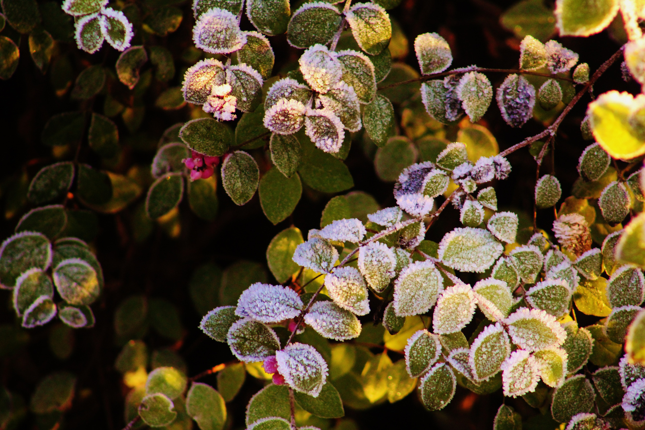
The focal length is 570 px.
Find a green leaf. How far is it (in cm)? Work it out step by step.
Location: (283, 253)
Edge pixels: (278, 282), (290, 227)
Size in pixels = √((290 − 278)² + (282 − 227)²) = 56 px
True size ≈ 2.2 cm
Depth = focal length × true size ÷ size in pixels = 570 × 2.2 ÷ 56 = 22.4 cm
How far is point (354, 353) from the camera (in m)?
0.25
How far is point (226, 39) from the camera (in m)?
0.18
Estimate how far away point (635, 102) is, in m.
0.14
